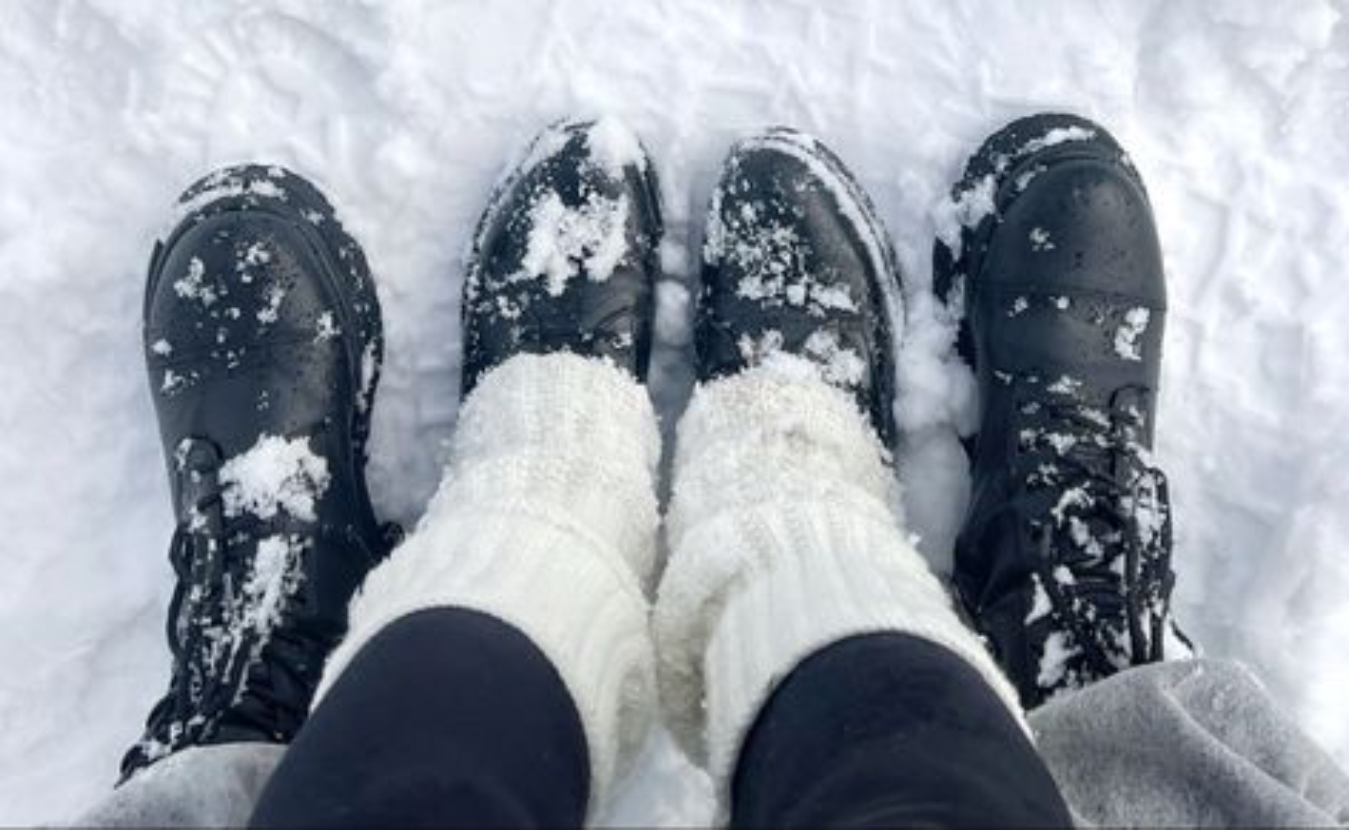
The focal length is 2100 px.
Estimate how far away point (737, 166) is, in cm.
102.4
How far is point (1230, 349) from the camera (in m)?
1.035
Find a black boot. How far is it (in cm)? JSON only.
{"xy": [260, 452], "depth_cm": 99.8}
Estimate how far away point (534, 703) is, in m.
0.788
